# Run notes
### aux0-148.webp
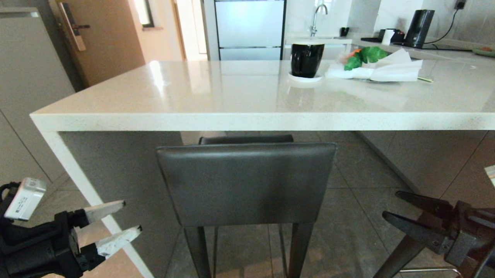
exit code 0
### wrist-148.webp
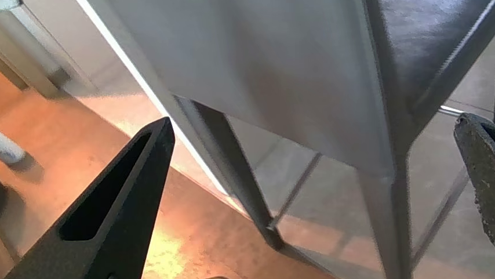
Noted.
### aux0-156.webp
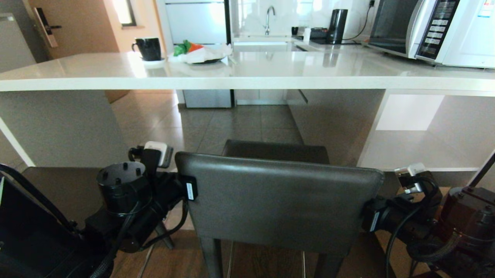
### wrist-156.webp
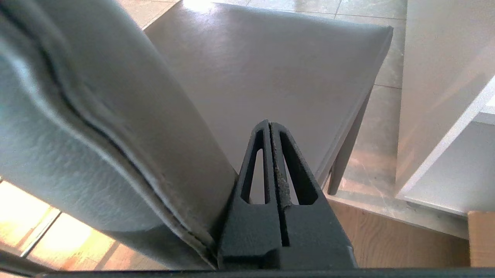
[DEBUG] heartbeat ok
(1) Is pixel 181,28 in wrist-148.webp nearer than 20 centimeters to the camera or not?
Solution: No
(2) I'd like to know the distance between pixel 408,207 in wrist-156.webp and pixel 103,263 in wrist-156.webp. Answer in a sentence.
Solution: My estimate is 91.8 centimeters.
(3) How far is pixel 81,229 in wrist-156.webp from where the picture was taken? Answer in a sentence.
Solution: The depth is 82.6 centimeters.
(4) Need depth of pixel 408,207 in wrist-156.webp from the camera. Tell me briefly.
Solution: Close to 73.2 centimeters.
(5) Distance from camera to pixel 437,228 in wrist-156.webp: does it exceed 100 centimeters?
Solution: No
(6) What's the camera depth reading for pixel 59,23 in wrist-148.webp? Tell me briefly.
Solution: 156.8 centimeters.
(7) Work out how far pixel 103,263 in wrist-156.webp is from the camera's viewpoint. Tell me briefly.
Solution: Close to 74.2 centimeters.
